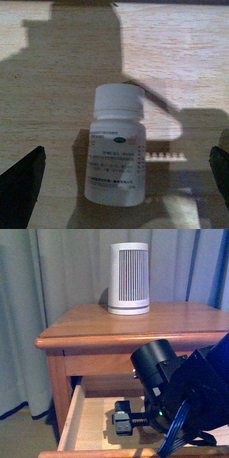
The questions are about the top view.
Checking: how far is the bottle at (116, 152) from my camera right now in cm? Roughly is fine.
roughly 9 cm
